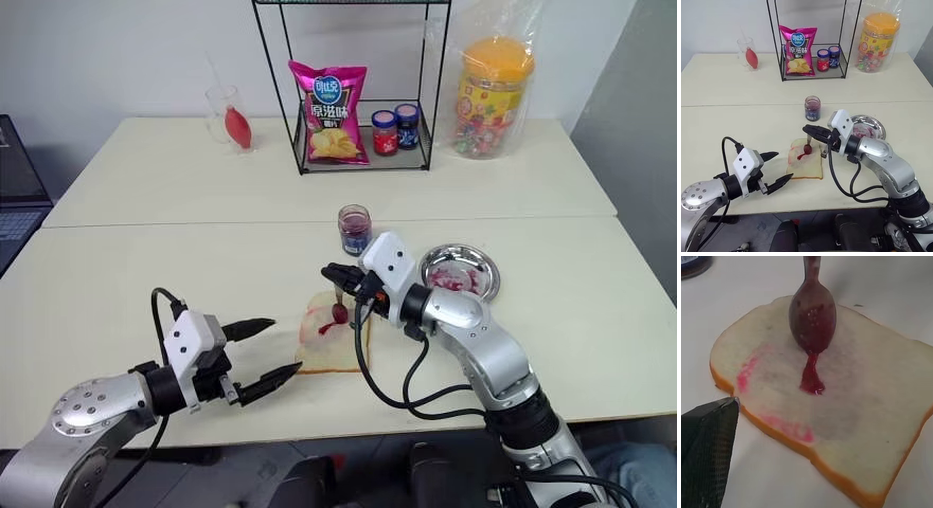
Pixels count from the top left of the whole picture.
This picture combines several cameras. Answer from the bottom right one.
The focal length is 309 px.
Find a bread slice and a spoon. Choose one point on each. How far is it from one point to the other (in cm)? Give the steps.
Bread slice: at (882, 416), depth: about 15.7 cm
Spoon: at (811, 285), depth: about 15.2 cm
Offset in the image plane: about 7.5 cm
Depth offset = 15.7 - 15.2 = 0.5 cm
Total distance = sqrt(offset in the image plane^2 + depth offset^2) = sqrt(7.5^2 + 0.5^2) = 7.5 cm
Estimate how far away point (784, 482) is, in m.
0.15
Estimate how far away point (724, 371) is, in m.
0.17
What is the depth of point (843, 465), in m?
0.14
